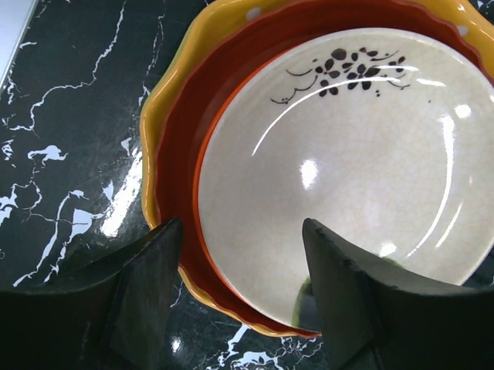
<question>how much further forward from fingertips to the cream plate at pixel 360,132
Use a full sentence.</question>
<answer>The gripper's remaining advance to be level with the cream plate at pixel 360,132 is 4.2 cm.</answer>
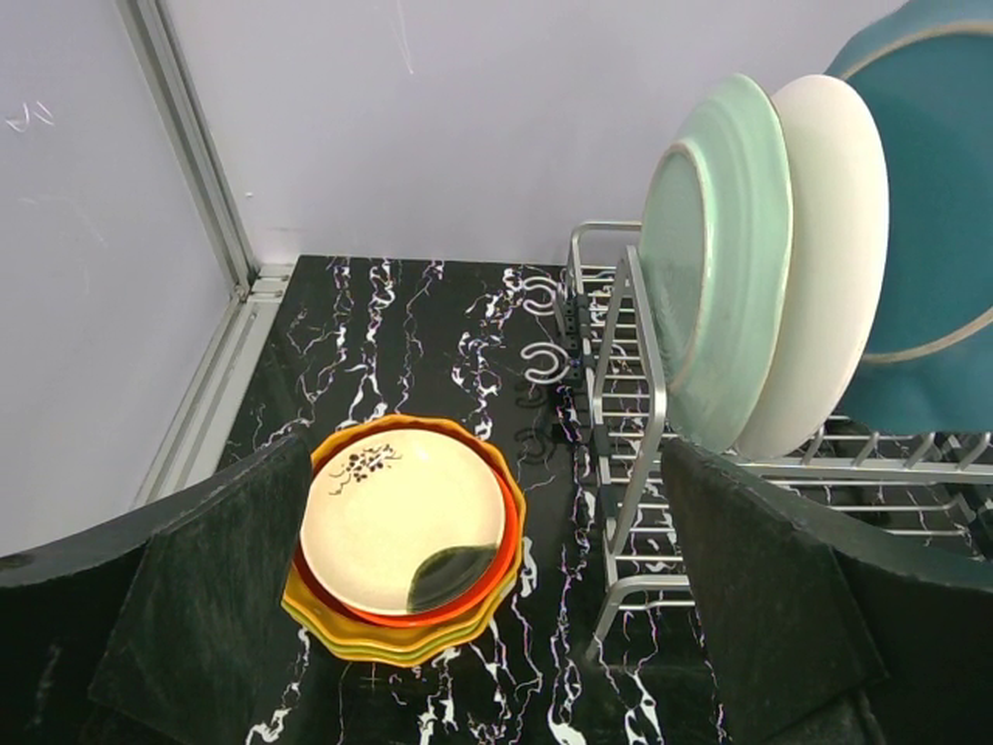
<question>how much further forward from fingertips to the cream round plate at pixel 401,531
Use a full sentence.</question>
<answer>The gripper's remaining advance to be level with the cream round plate at pixel 401,531 is 12.7 cm.</answer>
